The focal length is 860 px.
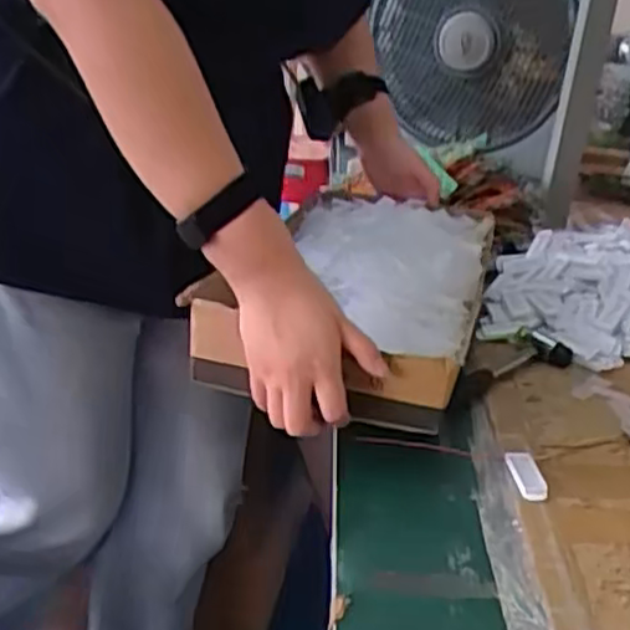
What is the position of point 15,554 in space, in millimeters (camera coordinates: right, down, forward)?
(-353, 284, 1022)

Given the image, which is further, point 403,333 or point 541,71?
point 541,71

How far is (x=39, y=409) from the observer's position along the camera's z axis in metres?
0.891

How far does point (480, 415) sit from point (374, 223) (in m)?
0.267

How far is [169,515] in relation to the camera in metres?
1.025

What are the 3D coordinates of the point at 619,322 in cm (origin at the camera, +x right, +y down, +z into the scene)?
(32.4, 0.8, 89.6)

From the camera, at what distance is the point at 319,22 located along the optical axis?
854 millimetres

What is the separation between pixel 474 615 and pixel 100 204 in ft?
1.676

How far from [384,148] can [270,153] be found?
0.446ft

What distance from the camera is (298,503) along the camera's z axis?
1.406m

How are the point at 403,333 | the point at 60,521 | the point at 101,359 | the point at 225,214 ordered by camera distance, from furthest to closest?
the point at 60,521 > the point at 101,359 > the point at 403,333 > the point at 225,214

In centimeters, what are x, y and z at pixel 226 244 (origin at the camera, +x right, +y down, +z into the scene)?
(-6.4, -5.1, 63.7)

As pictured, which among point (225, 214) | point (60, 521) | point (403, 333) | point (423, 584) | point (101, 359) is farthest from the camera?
point (60, 521)

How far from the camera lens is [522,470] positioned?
665mm

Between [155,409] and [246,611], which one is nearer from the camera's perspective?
[155,409]

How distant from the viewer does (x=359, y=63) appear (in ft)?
3.414

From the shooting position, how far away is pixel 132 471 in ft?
3.264

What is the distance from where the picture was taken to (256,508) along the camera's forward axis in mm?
1430

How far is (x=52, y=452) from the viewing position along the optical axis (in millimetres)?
914

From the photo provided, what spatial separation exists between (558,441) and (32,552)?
632 millimetres

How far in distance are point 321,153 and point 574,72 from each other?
115.8 cm

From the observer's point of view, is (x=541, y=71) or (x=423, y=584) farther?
(x=541, y=71)

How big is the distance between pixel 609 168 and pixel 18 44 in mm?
1218
